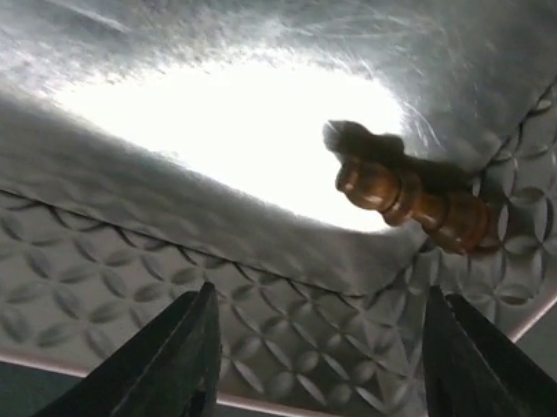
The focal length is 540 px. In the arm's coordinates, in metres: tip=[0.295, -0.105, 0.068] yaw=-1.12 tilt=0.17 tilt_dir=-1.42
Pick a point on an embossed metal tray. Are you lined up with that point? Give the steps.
Embossed metal tray: at (43, 226)
Spot straight below the gripper: (290, 148)
Gap right in the picture ≈ -0.064 m
Gap up in the picture ≈ -0.010 m
Picture right, in the arm's axes = (cos(yaw), sin(yaw)) = (cos(-1.12), sin(-1.12)) = (0.436, -0.900)
Picture up, in the arm's axes = (-sin(yaw), cos(yaw)) = (0.900, 0.436)
Move = gap right · picture right + gap up · picture up = -0.064 · (0.436, -0.900) + (-0.010) · (0.900, 0.436) = (-0.037, 0.053) m
Goal = tip + move = (0.295, -0.105) + (-0.037, 0.053) = (0.258, -0.052) m
Distance to move = √((-0.037)² + 0.053²) = 0.065 m
Lined up (within 0.02 m)? 0.065 ≥ 0.02, so no
